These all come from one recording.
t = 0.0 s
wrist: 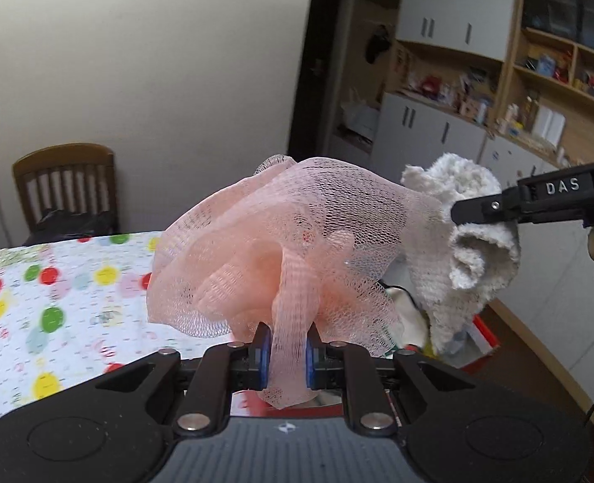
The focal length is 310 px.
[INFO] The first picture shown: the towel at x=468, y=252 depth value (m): 0.178
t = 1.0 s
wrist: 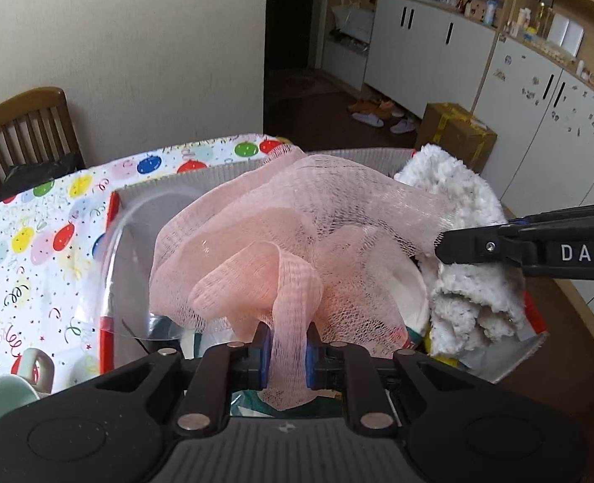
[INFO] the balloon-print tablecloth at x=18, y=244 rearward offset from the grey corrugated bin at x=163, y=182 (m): 0.065
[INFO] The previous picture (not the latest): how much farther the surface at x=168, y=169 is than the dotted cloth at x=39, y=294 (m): 0.781
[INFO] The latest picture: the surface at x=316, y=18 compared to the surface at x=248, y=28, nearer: surface at x=248, y=28
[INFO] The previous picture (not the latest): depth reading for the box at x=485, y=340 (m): 0.311
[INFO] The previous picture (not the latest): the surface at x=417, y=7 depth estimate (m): 1.723
